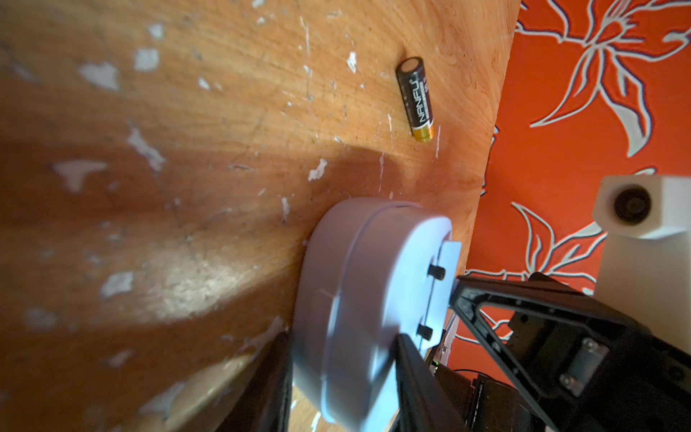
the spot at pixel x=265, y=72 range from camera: 69 millimeters.
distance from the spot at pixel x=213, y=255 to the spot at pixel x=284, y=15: 67 millimeters.
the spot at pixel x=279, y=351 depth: 82 millimeters.
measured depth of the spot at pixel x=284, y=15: 70 millimeters.
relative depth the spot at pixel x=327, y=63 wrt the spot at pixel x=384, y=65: -31 millimeters.
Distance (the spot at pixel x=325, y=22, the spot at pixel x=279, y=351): 106 millimeters.
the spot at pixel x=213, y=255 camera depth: 67 millimeters.
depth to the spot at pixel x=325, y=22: 83 millimeters.
